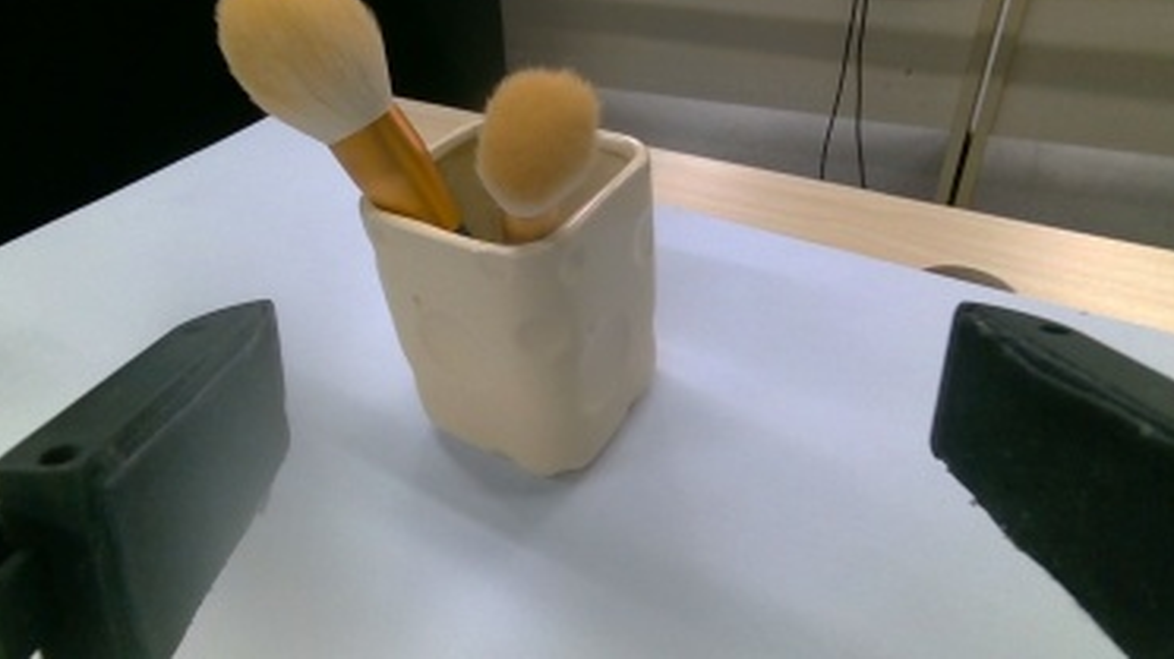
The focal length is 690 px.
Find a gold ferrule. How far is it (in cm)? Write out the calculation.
Pixel: (386, 159)
Edges: (371, 200), (433, 162)
Size in the image = sqrt((433 - 371)**2 + (200 - 162)**2) = 73 px
Real size ~ 2.3 cm
Distance = focal length * real size / size in the image = 690 * 2.3 / 73 = 21.7 cm
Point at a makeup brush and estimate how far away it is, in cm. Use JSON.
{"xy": [298, 26], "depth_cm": 18.7}
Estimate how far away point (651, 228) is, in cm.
24.7
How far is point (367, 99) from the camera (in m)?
0.202
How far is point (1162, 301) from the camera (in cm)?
32.8
